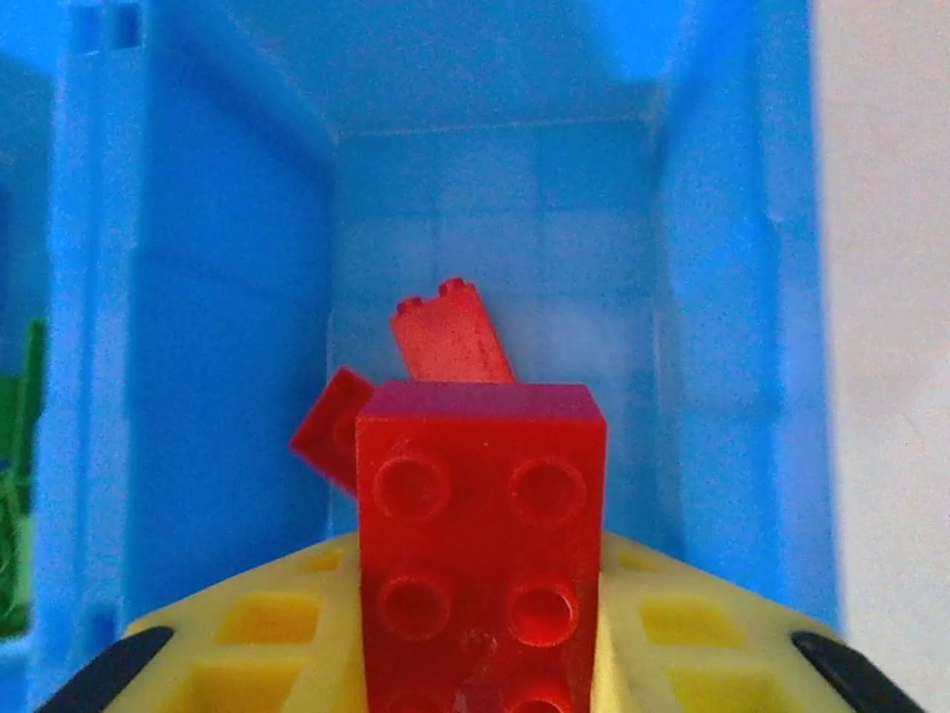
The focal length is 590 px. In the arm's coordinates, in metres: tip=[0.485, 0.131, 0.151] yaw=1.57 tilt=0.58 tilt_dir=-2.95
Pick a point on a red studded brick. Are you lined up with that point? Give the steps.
Red studded brick: pixel (483, 507)
Spot straight below the gripper: (480, 565)
Error right in the picture ~ 0.003 m
Error up in the picture ~ 0.013 m
Picture right, in the arm's axes = (cos(yaw), sin(yaw)) = (cos(1.57), sin(1.57)) = (0.001, 1.000)
Picture up, in the arm's axes = (-sin(yaw), cos(yaw)) = (-1.000, 0.001)
Move = error right * picture right + error up * picture up = 0.003 * (0.001, 1.000) + 0.013 * (-1.000, 0.001) = (-0.013, 0.003) m
Goal = tip + move = (0.485, 0.131) + (-0.013, 0.003) = (0.472, 0.134) m
Distance to move = sqrt((-0.013)**2 + 0.003**2) = 0.013 m
Lined up (within 0.02 m)? 0.013 < 0.02, so yes
